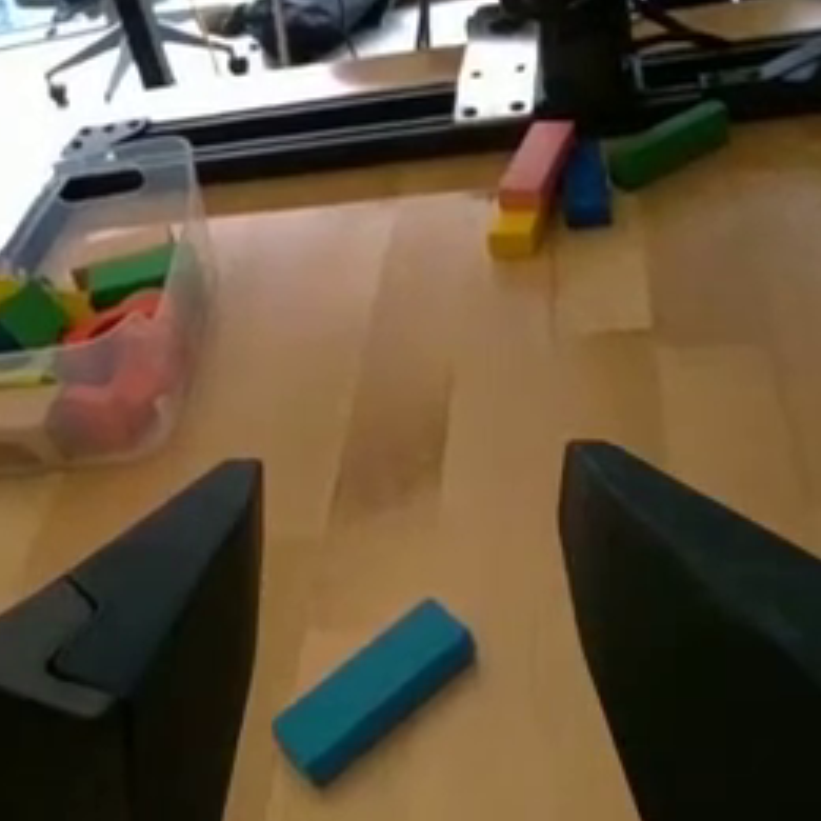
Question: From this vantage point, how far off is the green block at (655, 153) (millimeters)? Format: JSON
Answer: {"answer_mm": 576}

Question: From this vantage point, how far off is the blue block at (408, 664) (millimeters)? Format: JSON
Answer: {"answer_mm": 360}

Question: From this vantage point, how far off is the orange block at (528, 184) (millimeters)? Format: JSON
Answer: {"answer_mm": 559}

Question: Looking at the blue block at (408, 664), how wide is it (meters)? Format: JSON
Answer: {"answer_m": 0.027}

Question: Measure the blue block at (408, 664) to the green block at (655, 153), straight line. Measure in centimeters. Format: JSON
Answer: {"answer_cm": 34.7}

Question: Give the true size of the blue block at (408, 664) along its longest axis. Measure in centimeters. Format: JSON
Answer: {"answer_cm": 7.6}

